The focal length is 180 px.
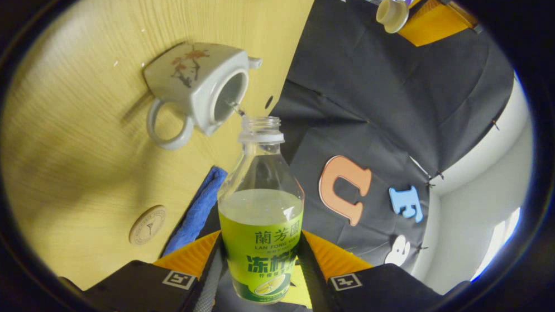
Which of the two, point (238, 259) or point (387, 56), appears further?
point (387, 56)

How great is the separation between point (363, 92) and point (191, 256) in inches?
40.59

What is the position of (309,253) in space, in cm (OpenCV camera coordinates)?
(2.3, 7.5, 10.3)

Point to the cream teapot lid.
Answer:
(390,14)

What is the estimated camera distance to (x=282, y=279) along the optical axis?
0.356 feet

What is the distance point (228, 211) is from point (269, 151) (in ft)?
0.168

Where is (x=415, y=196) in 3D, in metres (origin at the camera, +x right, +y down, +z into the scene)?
(1.028, 0.334, 0.999)

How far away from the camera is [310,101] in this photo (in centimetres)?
96.1

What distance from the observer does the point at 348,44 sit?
705 mm

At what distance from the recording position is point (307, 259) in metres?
0.099

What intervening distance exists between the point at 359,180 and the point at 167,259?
0.912 metres

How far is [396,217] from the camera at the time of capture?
0.845 meters

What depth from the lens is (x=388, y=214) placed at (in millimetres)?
831

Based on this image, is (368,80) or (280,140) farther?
(368,80)

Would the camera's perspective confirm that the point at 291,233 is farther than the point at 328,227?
No

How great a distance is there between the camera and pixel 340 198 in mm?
757

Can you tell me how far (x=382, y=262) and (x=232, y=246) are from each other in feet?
3.420

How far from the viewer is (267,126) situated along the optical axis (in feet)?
0.379
